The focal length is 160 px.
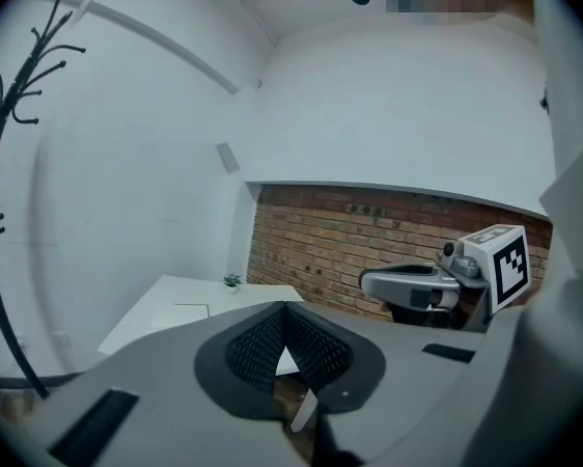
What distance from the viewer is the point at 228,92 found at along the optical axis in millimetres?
911

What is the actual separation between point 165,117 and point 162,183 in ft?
1.323

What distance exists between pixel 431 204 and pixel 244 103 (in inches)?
57.45

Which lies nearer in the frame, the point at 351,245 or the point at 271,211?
the point at 351,245

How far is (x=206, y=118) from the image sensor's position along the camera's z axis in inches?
33.60

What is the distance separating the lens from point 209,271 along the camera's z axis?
1.106 m

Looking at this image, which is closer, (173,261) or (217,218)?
(173,261)

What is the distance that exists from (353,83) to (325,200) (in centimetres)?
79.1

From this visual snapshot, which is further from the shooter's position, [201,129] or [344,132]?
[201,129]

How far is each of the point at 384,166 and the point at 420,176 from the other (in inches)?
6.94

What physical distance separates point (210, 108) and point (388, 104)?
1153mm

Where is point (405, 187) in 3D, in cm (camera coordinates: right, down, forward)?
(52.6, -20.7, 61.4)

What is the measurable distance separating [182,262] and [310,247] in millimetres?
859

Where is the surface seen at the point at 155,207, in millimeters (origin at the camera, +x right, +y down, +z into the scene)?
(-791, -143, 727)

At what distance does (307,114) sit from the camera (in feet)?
2.787

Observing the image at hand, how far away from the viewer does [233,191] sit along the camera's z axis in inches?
42.36

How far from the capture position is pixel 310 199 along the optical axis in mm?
1002

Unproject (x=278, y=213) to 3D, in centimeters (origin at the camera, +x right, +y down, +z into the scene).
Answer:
(-9.4, -14.7, 112.2)

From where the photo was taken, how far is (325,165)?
0.799 m

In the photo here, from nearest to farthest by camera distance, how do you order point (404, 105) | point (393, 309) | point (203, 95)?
1. point (393, 309)
2. point (404, 105)
3. point (203, 95)

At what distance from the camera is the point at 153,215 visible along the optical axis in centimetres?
72.4

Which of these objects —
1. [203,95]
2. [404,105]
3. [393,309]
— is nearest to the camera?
[393,309]

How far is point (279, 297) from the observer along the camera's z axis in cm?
84.4
